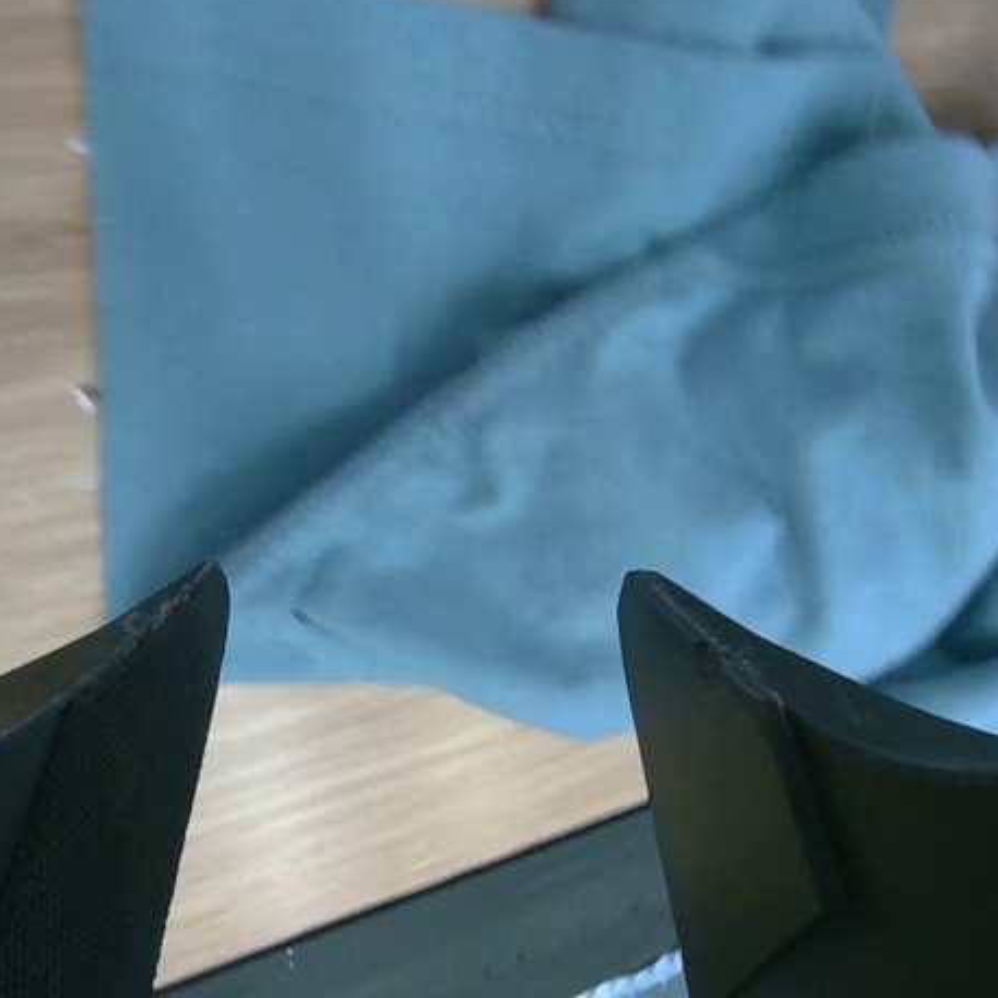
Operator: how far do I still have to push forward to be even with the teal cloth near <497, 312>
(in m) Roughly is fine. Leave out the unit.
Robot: 0.09
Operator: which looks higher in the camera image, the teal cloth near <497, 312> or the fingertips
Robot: The teal cloth near <497, 312>
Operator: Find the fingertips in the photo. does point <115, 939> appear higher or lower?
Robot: Lower
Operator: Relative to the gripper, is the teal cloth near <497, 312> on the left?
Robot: Nope
